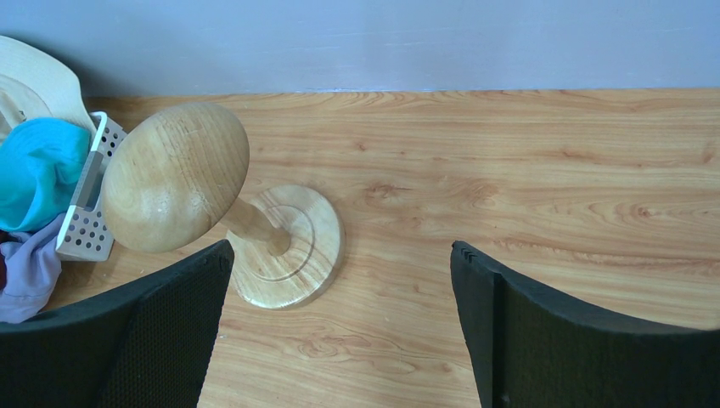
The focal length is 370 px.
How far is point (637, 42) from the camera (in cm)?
36.0
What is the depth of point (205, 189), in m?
0.24
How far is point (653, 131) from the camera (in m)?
0.39
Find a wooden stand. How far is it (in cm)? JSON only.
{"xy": [176, 173], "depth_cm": 24.2}
